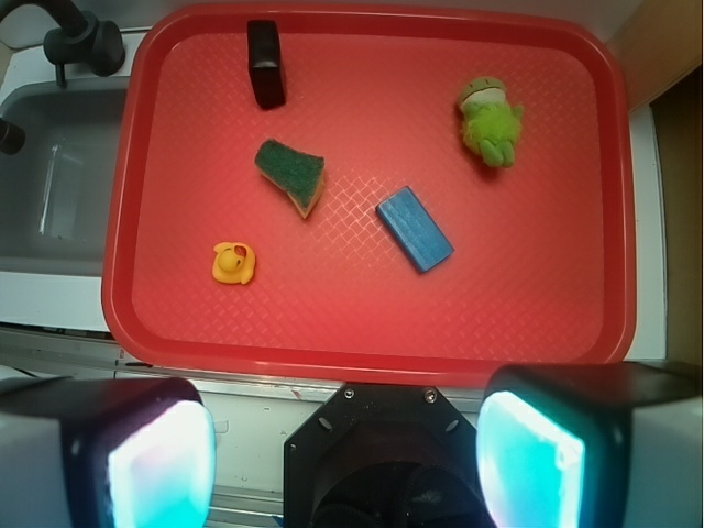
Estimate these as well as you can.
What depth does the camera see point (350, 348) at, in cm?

28.7cm

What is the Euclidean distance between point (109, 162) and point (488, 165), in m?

0.324m

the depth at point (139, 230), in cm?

30.0cm

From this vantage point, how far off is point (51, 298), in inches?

12.1in

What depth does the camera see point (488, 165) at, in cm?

27.4cm

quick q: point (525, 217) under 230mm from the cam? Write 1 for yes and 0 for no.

0

